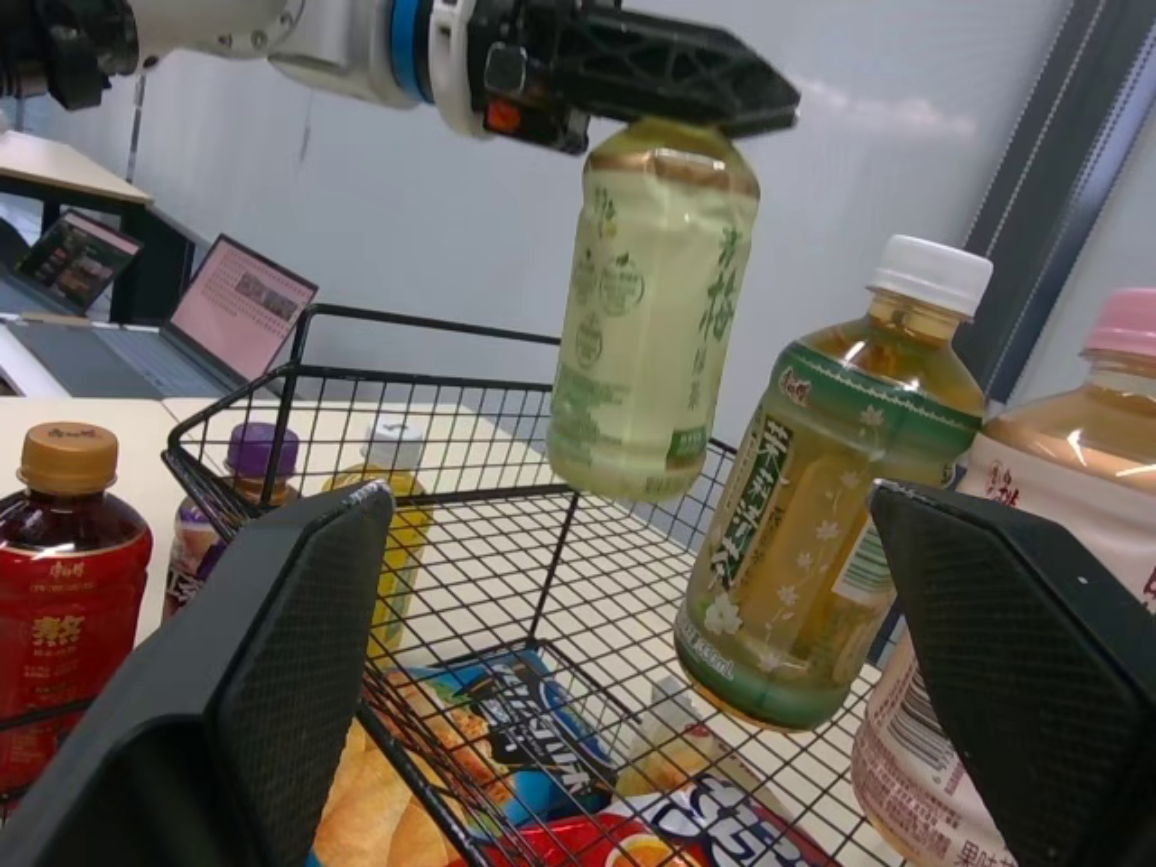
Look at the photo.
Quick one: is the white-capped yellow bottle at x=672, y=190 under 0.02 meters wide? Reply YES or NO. NO
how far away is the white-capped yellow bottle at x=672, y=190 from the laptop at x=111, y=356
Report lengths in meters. Just about 1.214 meters.
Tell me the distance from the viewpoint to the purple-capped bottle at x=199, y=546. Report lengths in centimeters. 32.1 centimeters.
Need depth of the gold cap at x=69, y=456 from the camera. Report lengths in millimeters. 261 millimeters.
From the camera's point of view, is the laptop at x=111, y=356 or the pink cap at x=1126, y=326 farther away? The laptop, by depth.
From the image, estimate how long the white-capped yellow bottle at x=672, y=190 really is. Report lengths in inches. I make the white-capped yellow bottle at x=672, y=190 about 5.0 inches.
